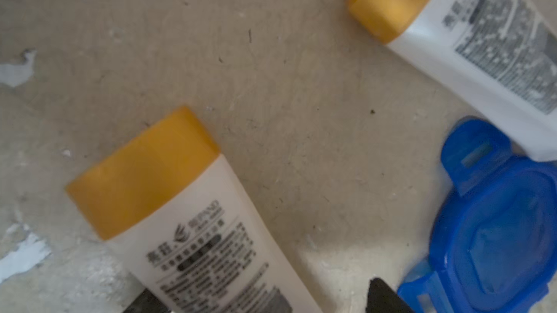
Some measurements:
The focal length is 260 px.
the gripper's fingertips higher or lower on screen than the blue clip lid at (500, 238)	lower
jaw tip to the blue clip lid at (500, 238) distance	4.9 in
